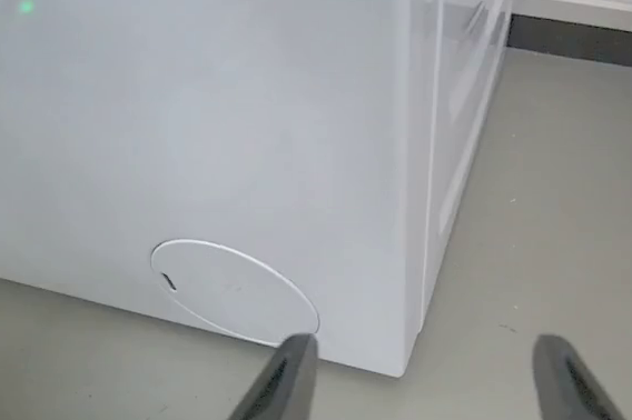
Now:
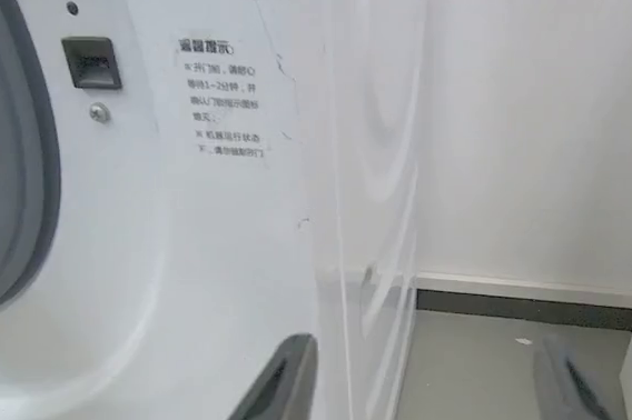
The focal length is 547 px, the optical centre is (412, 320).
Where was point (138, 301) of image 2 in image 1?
out of view
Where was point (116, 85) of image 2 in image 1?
out of view
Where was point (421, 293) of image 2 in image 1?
[516, 20]
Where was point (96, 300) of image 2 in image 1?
out of view
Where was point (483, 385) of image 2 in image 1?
[587, 141]
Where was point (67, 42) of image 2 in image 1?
out of view
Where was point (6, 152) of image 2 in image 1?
out of view
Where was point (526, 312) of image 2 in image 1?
out of view
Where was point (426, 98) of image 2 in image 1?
out of view
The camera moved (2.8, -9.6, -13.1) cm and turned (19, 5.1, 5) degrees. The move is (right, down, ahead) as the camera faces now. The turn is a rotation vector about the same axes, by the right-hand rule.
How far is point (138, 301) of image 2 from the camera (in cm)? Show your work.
In image 1: out of view, so can't triangulate
Estimated depth ≈ 31.6 cm
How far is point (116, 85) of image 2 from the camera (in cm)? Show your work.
In image 1: out of view, so can't triangulate
Estimated depth ≈ 24.2 cm
